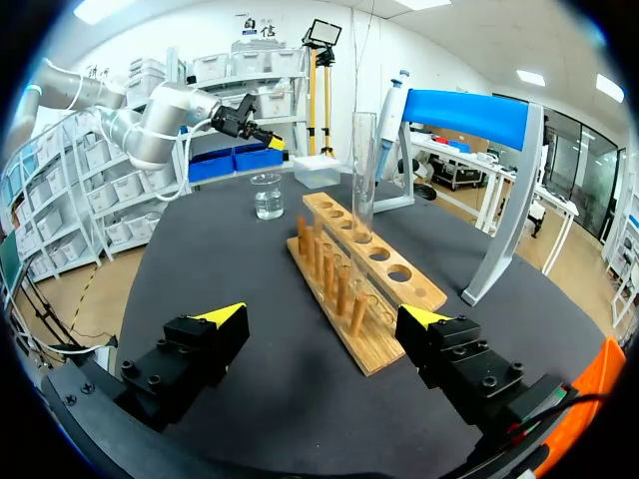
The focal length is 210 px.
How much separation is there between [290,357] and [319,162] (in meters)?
0.52

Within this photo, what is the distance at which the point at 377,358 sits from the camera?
6.63 inches

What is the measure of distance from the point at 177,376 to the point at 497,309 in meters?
0.34

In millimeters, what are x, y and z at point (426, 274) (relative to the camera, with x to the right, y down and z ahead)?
(153, 62, 282)

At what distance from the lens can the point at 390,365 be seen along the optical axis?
17.3 cm

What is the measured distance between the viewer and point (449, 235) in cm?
37.0

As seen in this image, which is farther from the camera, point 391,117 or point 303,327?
point 391,117

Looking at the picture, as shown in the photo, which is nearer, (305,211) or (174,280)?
(174,280)

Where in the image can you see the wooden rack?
(364, 270)

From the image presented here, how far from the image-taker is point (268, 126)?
2034 mm

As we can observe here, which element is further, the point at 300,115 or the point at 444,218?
the point at 300,115

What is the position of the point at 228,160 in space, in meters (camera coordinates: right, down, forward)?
(-0.777, -0.594, 1.518)

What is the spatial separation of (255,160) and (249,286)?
5.166 ft

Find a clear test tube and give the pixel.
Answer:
[364, 165]

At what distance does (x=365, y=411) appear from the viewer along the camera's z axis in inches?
5.26

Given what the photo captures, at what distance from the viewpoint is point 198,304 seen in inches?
9.35

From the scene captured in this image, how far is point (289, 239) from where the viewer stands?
0.34 m

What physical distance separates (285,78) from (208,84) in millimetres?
627

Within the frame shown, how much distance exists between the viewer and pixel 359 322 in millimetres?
180
